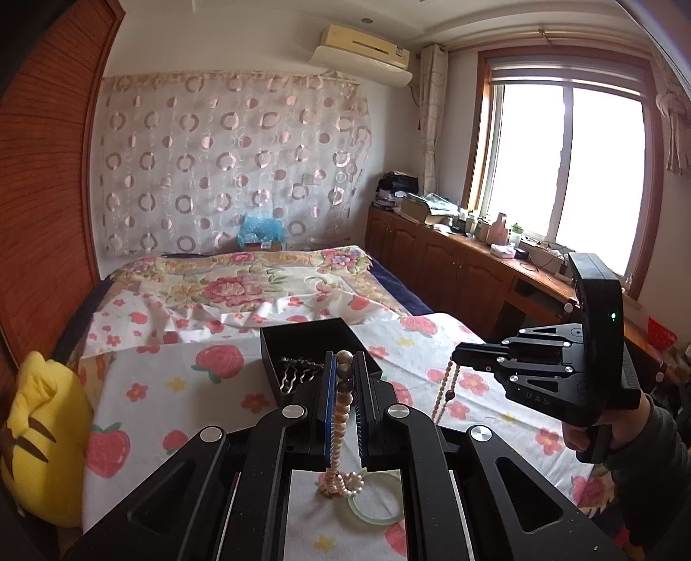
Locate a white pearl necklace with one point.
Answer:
(339, 414)

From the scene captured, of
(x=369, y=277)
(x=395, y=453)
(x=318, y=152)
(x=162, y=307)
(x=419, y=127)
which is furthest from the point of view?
(x=419, y=127)

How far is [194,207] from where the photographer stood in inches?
67.45

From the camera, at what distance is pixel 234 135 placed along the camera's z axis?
1.60 m

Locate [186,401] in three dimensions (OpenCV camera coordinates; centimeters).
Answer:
(-20.4, 13.9, 27.7)

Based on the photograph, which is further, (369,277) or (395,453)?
(369,277)

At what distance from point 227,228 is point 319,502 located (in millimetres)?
2081

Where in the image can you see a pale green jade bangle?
[375, 500]

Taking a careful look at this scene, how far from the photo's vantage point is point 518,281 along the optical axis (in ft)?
3.90

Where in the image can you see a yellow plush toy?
(36,436)

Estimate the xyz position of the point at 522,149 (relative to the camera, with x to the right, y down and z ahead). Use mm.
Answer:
(1329, -1075, 1439)

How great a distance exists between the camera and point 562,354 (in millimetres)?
166

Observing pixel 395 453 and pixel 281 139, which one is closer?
pixel 395 453

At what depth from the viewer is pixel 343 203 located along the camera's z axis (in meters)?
2.21

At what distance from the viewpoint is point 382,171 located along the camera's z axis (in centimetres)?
224.4

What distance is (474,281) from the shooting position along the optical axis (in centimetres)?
144.7

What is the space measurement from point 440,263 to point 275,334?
5.058 feet

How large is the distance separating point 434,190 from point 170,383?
2.31 meters

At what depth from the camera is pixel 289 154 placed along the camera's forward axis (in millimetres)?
1859

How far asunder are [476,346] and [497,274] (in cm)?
130.4
